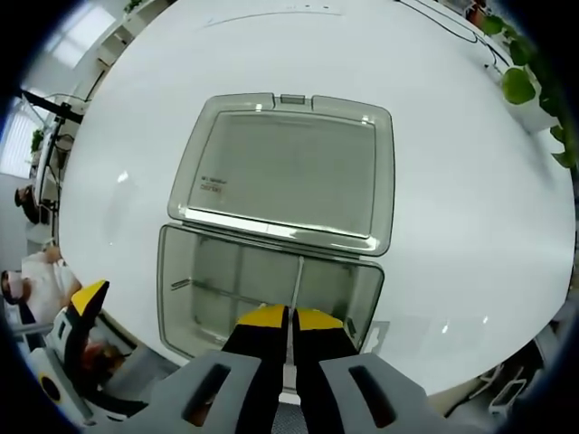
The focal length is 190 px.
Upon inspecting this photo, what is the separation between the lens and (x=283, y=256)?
156 mm

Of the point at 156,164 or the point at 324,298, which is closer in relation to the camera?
the point at 324,298

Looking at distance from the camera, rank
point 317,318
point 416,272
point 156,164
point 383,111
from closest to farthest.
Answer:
point 317,318
point 383,111
point 416,272
point 156,164

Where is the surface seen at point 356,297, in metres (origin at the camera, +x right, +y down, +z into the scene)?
(0.056, 0.065, 0.145)

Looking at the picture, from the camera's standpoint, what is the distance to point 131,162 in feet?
0.61

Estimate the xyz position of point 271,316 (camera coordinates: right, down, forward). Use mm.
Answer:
(-10, 52, 93)

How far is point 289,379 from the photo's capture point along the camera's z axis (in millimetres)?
148

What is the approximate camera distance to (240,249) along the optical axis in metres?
0.16

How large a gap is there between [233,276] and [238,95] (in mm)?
161

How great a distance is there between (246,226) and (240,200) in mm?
21

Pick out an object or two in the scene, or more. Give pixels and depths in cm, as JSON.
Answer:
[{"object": "box", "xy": [181, 270], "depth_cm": 14.9}, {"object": "thin divider", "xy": [297, 281], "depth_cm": 15.1}]

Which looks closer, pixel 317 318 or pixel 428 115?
pixel 317 318

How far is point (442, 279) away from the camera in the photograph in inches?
5.36

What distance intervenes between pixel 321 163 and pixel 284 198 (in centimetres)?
3.7

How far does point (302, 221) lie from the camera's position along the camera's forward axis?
127 mm

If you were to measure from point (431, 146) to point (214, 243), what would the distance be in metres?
0.23

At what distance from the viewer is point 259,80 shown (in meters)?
0.17

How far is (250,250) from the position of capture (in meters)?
0.16
